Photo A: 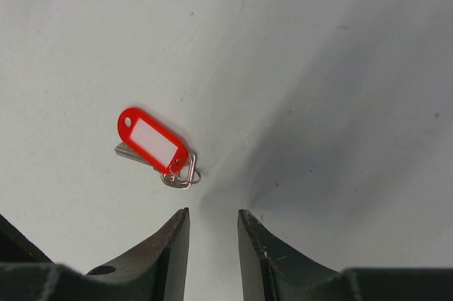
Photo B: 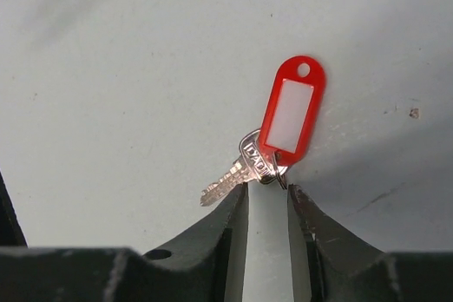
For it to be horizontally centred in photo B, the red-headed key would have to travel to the left.
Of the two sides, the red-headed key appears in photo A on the left.
